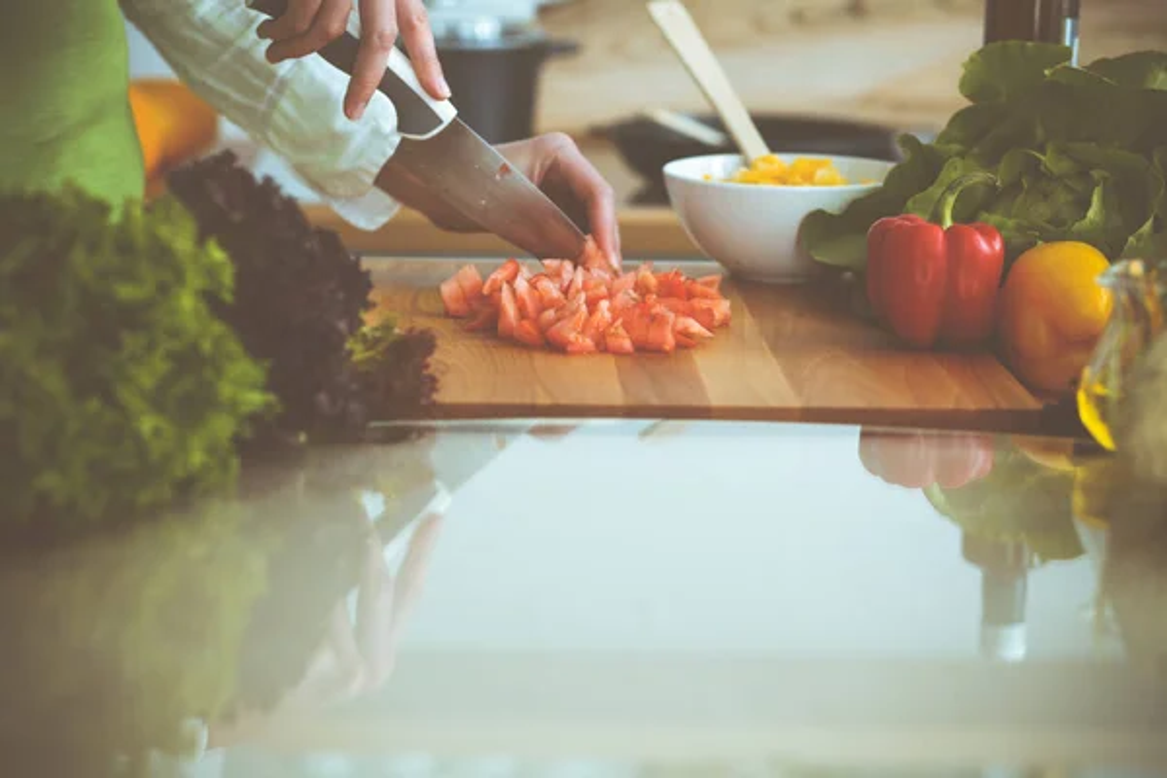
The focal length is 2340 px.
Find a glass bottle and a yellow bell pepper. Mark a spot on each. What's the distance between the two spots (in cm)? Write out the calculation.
Glass bottle: pixel (1119, 343), depth ≈ 122.4 cm
Yellow bell pepper: pixel (1053, 314), depth ≈ 146.6 cm
Difference across the image ≈ 2.7 cm
Depth difference = 146.6 - 122.4 = 24.2 cm
Distance = √(difference across the image² + depth difference²) = √(2.7² + 24.2²) = 24.4 cm
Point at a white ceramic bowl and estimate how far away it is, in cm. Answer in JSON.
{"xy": [759, 212], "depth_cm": 171.5}
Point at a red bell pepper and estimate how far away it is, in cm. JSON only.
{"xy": [936, 275], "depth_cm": 152.4}
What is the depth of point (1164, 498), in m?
1.211
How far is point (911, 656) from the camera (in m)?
1.036
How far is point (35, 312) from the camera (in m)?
1.090
